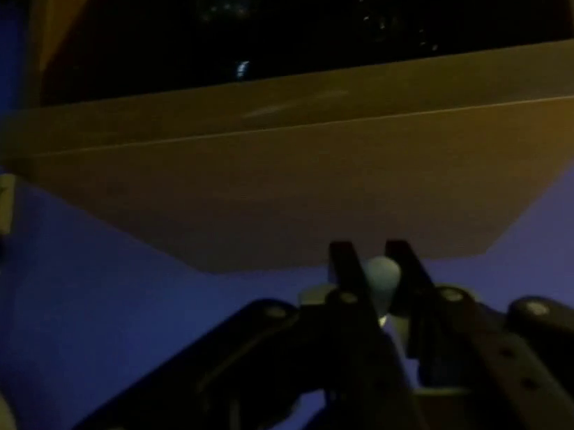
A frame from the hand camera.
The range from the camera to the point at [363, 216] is 44.5 centimetres.
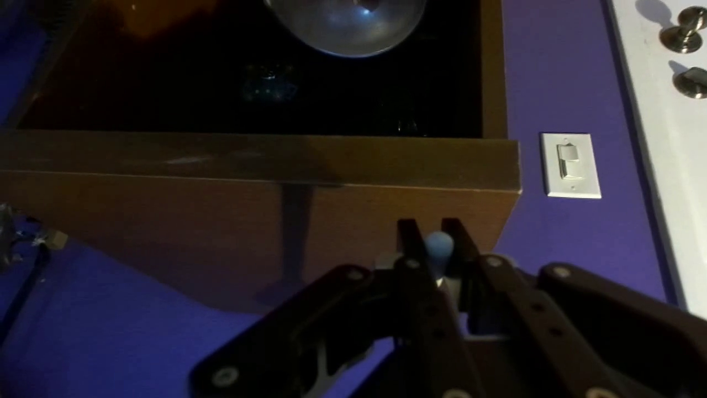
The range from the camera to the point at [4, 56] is 94.2 centimetres.
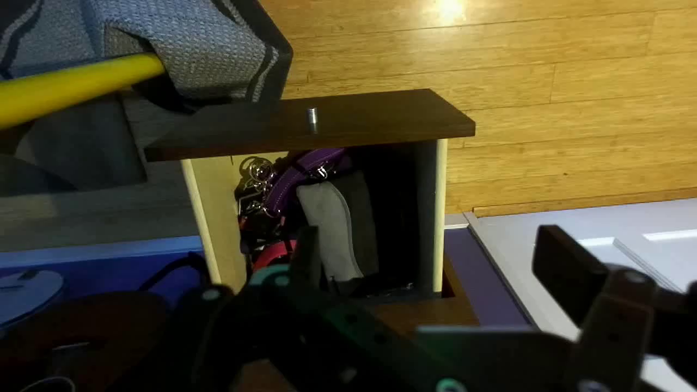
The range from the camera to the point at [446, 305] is 51.5 centimetres.
